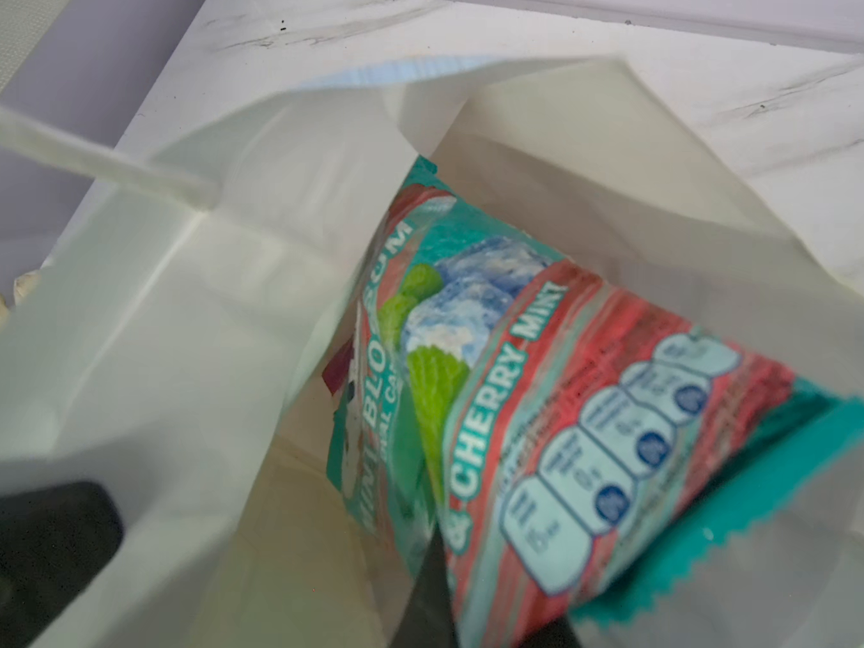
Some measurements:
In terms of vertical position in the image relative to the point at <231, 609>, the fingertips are further up.
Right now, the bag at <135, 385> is 0.07 m from the gripper tips.
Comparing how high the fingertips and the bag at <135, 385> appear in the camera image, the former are lower.
